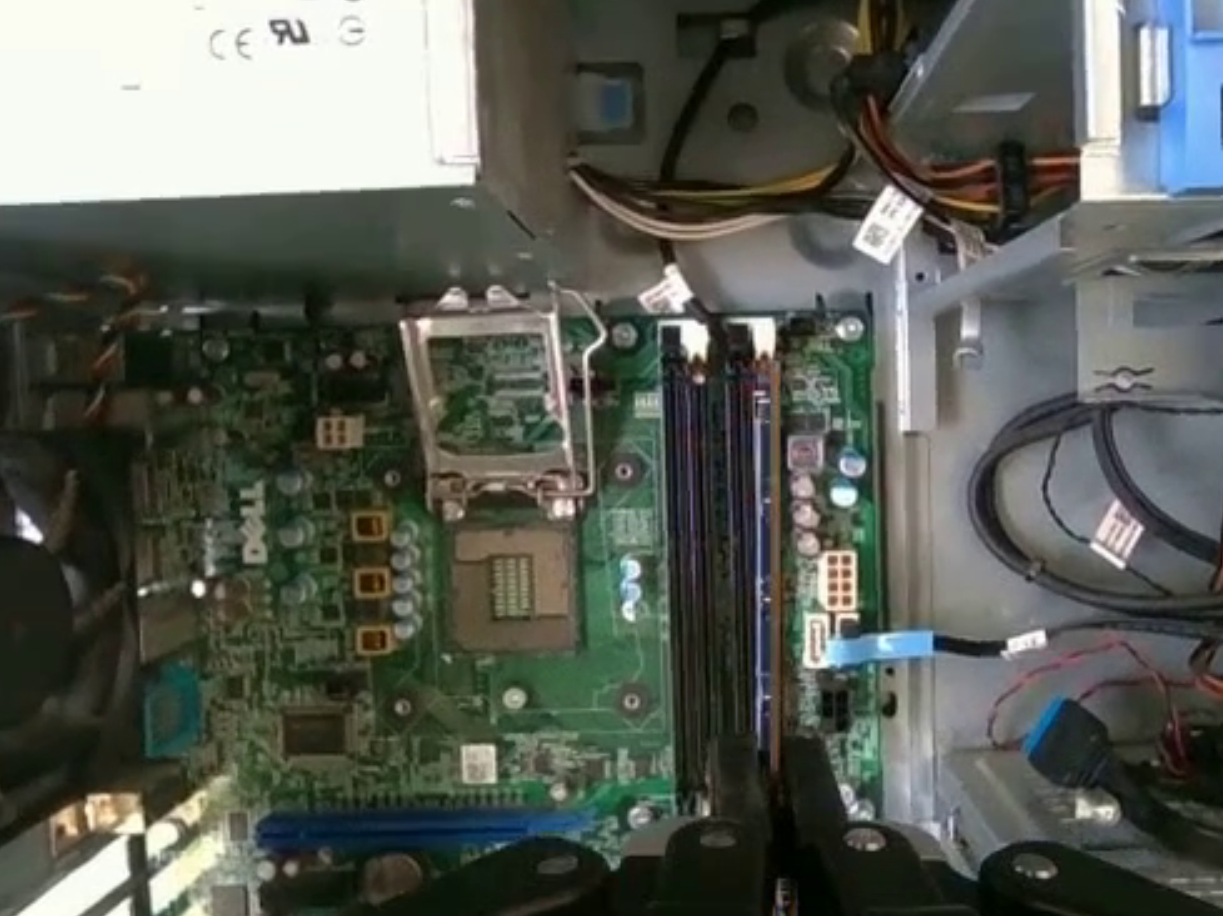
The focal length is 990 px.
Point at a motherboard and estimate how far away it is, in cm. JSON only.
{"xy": [503, 561], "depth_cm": 31.9}
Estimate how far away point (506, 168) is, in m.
0.199
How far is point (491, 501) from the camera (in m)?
0.318
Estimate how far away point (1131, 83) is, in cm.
17.1
